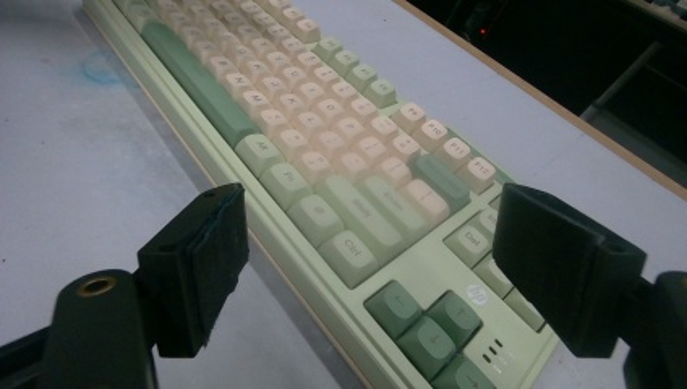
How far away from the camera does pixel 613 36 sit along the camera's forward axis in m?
1.34

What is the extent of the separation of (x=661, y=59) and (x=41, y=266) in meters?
1.73

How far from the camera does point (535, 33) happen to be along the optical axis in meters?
1.61

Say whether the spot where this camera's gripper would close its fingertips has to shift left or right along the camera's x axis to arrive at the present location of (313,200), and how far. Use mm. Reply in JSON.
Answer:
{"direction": "left", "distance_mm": 22}

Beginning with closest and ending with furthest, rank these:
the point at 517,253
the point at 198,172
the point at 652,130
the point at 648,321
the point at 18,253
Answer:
the point at 648,321, the point at 517,253, the point at 18,253, the point at 198,172, the point at 652,130

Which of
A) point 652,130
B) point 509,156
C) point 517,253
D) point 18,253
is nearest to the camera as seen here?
point 517,253

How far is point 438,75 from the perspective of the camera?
1.234 ft

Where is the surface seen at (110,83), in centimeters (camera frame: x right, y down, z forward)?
(-14.4, -6.9, 21.8)

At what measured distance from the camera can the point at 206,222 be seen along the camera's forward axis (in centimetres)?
7.6

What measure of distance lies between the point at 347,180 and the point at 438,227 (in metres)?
0.05

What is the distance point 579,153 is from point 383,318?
320 millimetres

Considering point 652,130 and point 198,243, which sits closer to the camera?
point 198,243

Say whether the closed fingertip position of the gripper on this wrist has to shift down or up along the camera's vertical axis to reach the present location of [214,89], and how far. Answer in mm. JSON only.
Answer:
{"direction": "up", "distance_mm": 65}

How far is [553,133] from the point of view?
1.189 ft

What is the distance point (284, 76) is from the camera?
227mm

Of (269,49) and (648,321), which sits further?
(269,49)

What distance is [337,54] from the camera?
0.828ft

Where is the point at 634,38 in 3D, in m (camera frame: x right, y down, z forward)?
(1.068, -0.572, 1.281)

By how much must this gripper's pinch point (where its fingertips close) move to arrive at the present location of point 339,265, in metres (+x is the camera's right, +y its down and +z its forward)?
(-0.010, 0.023, 0.036)

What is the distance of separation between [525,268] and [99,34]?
0.989 feet

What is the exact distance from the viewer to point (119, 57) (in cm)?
23.7

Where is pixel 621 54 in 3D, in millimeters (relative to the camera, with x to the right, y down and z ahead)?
(1053, -529, 1319)

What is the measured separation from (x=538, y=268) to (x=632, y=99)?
1.68 metres

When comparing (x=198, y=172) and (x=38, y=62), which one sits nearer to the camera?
(x=198, y=172)

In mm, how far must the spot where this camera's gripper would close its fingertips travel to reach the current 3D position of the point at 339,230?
48

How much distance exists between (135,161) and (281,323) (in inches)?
4.51

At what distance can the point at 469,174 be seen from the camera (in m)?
0.20
